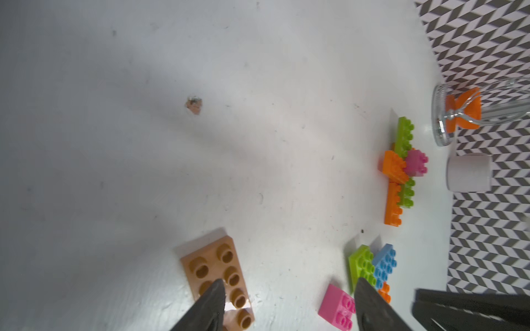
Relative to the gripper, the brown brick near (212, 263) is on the left.
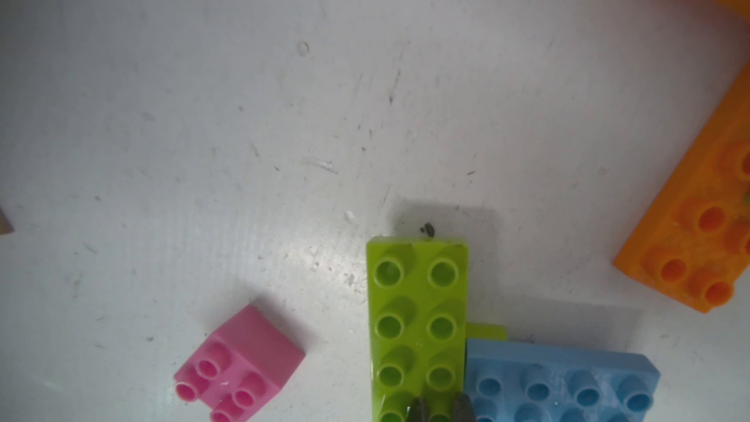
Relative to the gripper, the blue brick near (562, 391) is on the right.
